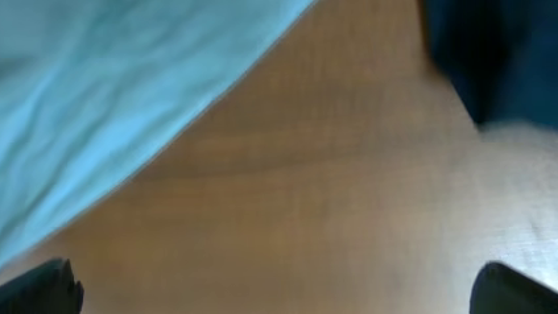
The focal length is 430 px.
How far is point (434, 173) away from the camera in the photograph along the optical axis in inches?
7.48

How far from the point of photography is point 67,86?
0.199 metres

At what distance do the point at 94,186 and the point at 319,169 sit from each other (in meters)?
0.112

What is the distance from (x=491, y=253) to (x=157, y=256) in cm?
15.8

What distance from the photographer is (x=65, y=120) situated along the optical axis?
0.670 ft

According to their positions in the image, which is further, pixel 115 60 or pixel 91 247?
pixel 91 247

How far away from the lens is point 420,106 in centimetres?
18.3

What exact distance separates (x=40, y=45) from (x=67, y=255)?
4.23 inches

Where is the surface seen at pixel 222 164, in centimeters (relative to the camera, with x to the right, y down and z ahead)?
(-2.7, 0.3, 20.1)

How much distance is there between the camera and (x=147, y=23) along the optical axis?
0.190m

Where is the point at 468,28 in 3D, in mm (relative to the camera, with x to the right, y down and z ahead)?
(73, -49, 160)

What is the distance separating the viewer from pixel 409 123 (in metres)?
0.186

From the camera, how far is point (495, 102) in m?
0.152

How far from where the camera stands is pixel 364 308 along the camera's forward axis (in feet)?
0.691

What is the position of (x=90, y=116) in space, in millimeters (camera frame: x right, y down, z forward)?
(-90, -19, 203)

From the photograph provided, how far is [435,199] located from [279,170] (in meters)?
0.071

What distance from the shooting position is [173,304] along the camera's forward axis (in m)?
0.224

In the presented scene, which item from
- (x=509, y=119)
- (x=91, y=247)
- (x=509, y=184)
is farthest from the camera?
(x=91, y=247)

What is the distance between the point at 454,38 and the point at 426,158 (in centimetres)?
5.3

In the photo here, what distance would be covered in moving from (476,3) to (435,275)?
0.121 m

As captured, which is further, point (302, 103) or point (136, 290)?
point (136, 290)

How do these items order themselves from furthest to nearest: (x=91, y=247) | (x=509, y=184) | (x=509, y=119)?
1. (x=91, y=247)
2. (x=509, y=184)
3. (x=509, y=119)

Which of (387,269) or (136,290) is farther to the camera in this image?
(136,290)
